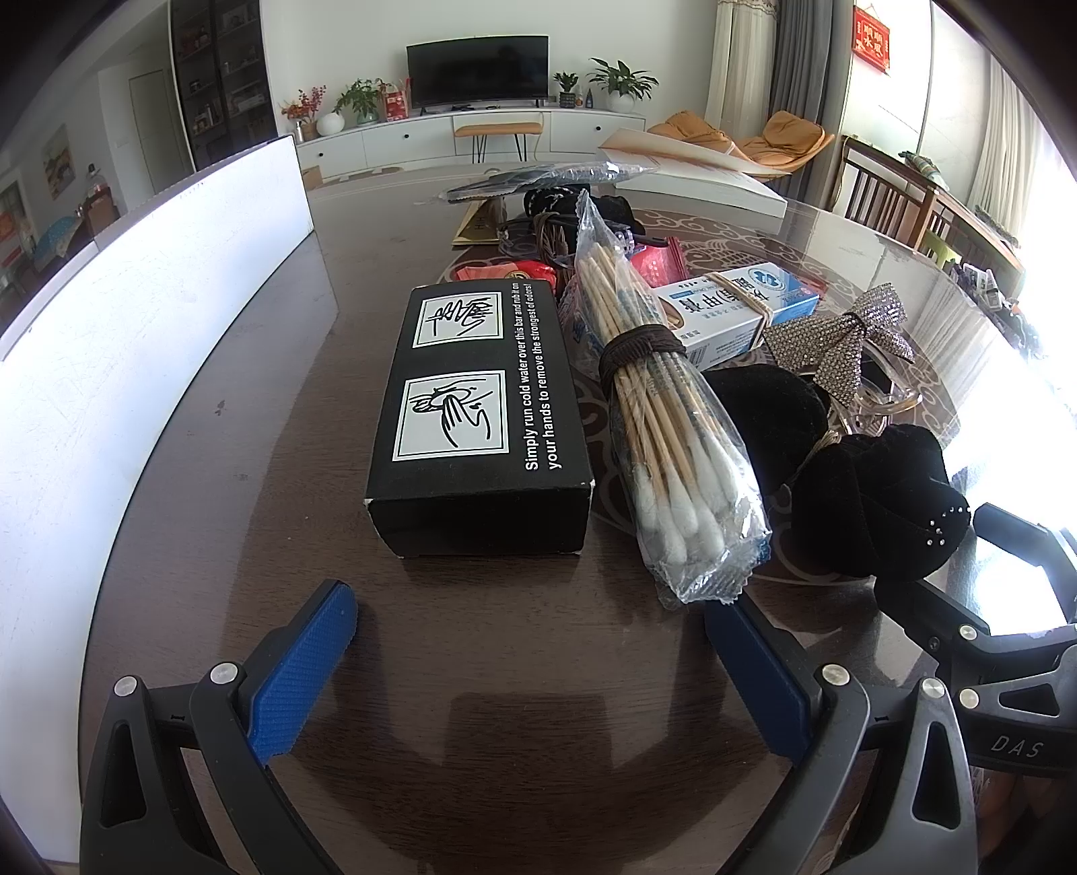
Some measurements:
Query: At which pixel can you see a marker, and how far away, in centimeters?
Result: not found
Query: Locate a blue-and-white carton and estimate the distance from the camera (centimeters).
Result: (738, 310), 16 centimetres
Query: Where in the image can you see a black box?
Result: (482, 418)
